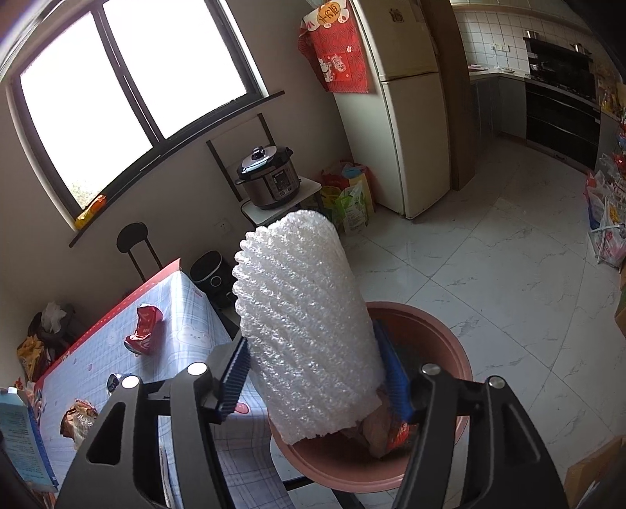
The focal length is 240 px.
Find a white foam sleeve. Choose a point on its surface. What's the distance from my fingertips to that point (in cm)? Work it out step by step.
Where the fingertips would meet: pixel (313, 326), depth ~ 12.9 cm
White foam sleeve: pixel (305, 325), depth ~ 9.9 cm
Forward = object depth - fingertip depth = 9.9 - 12.9 = -3.0 cm
Right of the fingertips ~ -0.4 cm
Down from the fingertips ~ -0.9 cm
Distance = sqrt(forward**2 + right**2 + down**2) = sqrt((-3.0)**2 + (-0.4)**2 + (-0.9)**2) = 3.2 cm
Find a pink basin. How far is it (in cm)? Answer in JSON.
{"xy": [442, 345], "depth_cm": 26.6}
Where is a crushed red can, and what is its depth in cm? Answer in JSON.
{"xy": [143, 329], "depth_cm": 37.1}
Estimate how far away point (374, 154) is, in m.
1.285
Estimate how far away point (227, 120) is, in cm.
113.0
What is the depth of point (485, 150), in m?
1.707
